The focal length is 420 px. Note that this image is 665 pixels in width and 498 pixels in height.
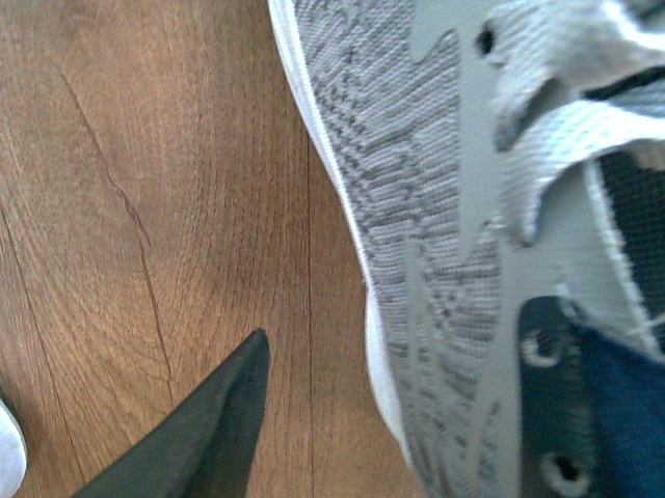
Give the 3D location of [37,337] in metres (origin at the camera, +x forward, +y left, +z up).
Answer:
(0.158, 0.113, -0.032)

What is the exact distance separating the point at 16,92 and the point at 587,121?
0.152 meters

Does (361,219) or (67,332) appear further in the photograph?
(67,332)

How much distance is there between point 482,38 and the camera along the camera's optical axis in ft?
0.198

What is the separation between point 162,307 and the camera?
0.512ft

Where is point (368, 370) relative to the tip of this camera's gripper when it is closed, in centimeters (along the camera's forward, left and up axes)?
(7.0, -0.6, -2.7)

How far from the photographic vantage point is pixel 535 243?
59mm

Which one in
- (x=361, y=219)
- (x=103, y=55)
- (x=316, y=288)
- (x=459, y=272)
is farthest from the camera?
(x=316, y=288)

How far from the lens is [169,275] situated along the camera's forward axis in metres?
0.151

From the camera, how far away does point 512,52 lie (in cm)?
5.7

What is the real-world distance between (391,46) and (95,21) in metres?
0.096

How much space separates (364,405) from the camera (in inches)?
7.02

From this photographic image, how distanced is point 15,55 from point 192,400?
0.120 metres

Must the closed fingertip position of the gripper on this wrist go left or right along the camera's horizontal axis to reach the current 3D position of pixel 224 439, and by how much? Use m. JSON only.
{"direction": "left", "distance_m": 0.027}

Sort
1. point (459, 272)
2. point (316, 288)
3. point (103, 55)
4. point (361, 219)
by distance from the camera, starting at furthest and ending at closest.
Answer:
point (316, 288) → point (103, 55) → point (361, 219) → point (459, 272)

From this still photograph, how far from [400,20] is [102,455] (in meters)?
0.205

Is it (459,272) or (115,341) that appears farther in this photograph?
(115,341)

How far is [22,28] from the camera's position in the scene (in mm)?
119

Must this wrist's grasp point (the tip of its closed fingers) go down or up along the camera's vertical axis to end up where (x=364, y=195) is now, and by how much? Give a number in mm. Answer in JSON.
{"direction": "up", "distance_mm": 35}

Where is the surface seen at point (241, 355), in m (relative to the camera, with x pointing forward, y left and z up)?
(0.087, 0.019, -0.021)

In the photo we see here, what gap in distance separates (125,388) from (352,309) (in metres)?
0.100

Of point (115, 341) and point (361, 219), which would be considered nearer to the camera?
point (361, 219)

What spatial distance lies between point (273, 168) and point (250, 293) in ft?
0.157

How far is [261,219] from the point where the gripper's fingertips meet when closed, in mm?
64

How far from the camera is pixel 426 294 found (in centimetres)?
8.3

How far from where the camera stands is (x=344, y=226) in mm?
147

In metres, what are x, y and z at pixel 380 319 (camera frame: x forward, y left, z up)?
(0.102, -0.012, -0.016)
